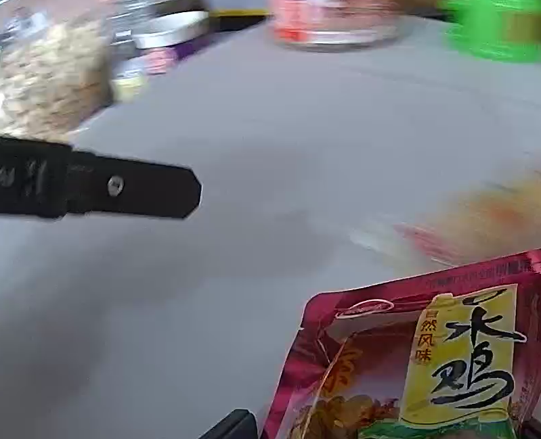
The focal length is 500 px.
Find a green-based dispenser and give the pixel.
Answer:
(501, 4)

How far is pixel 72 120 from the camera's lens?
645mm

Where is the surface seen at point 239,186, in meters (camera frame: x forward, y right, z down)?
(0.272, -0.017, -0.018)

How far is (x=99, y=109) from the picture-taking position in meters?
0.678

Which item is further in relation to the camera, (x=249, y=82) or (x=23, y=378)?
(x=249, y=82)

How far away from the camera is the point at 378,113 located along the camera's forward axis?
31.8 centimetres

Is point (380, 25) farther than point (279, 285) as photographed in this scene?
Yes

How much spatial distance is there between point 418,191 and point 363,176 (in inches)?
1.25

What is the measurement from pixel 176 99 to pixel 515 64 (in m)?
0.273

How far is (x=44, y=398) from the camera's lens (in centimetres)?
18.2

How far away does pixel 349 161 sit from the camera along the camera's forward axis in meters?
0.276

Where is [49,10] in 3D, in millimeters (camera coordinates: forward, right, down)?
(622, -321, -299)

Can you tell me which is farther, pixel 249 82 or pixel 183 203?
pixel 249 82

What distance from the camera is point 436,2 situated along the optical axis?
1524mm

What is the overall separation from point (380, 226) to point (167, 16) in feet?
1.642

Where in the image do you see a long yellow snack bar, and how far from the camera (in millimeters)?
(514,214), 205 millimeters

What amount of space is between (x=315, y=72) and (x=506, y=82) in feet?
0.481

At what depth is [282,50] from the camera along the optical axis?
1.430ft

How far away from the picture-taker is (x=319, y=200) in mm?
252
